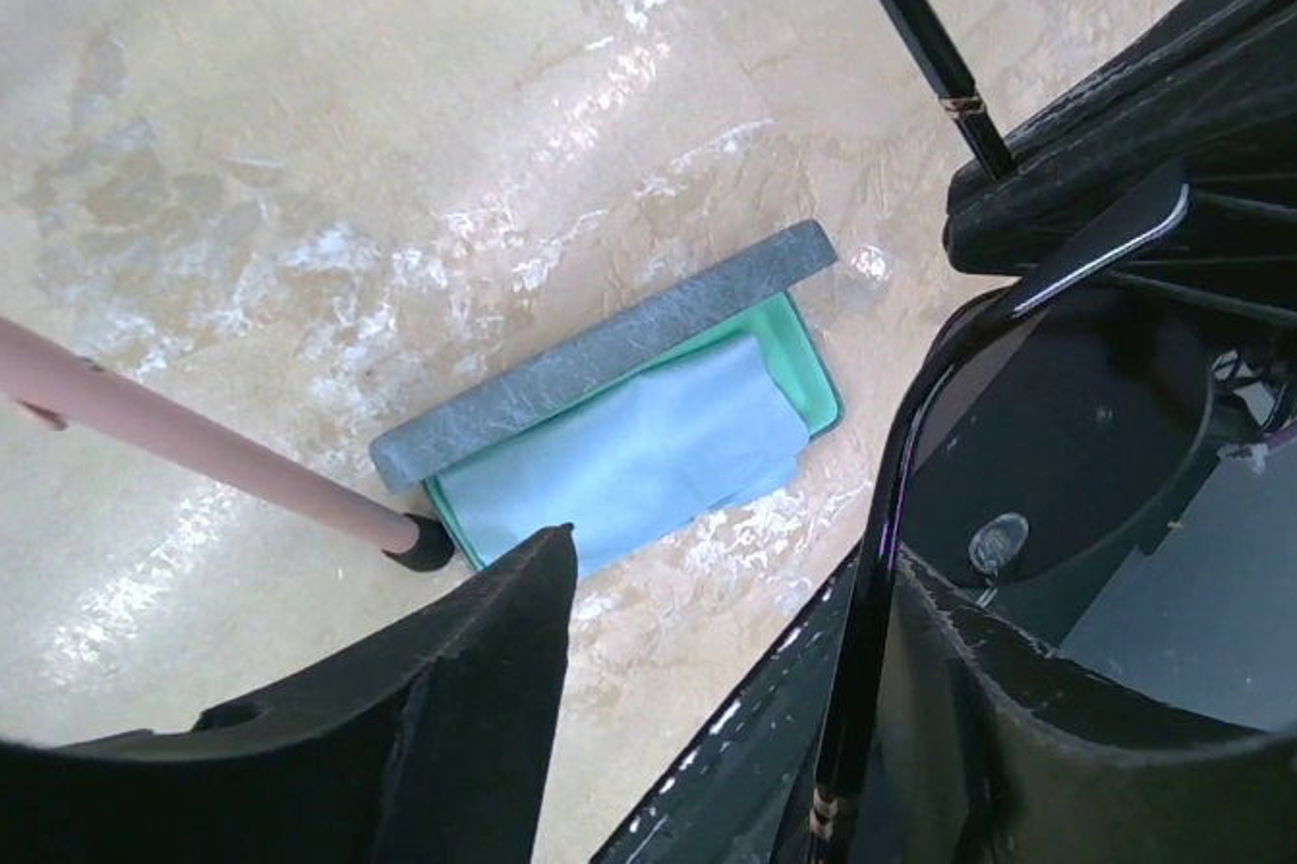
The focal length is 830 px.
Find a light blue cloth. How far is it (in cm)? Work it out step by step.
Pixel: (679, 447)
Edges: (470, 539), (783, 397)
Size in pixels = √((783 − 470)² + (539 − 397)²) = 344 px
Physical size ≈ 13.7 cm
Depth = focal length × physical size ÷ size in pixels = 830 × 13.7 ÷ 344 = 33.1 cm
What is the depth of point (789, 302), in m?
0.343
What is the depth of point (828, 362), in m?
0.367
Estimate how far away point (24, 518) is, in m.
0.280
